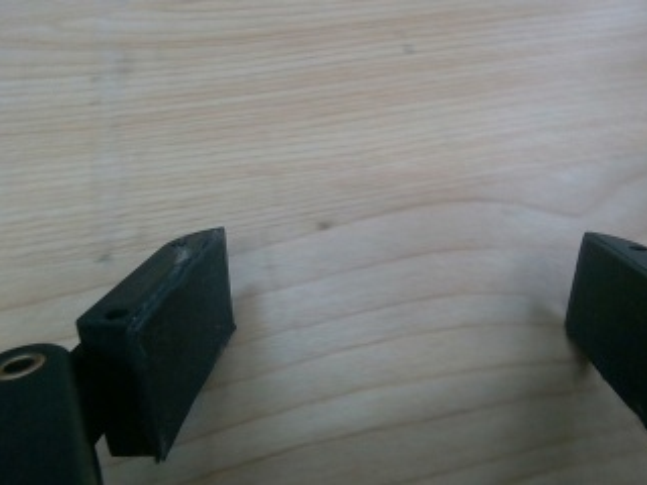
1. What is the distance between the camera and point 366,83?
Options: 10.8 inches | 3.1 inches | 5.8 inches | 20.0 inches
5.8 inches
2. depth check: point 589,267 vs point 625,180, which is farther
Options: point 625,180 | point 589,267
point 625,180
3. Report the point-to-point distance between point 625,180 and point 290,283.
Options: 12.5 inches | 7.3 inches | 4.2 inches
4.2 inches
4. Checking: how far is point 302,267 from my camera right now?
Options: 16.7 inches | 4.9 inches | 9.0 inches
4.9 inches
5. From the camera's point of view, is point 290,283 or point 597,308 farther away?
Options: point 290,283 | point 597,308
point 290,283
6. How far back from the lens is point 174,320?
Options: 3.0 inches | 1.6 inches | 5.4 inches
3.0 inches
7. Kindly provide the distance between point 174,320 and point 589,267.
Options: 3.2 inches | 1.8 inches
3.2 inches
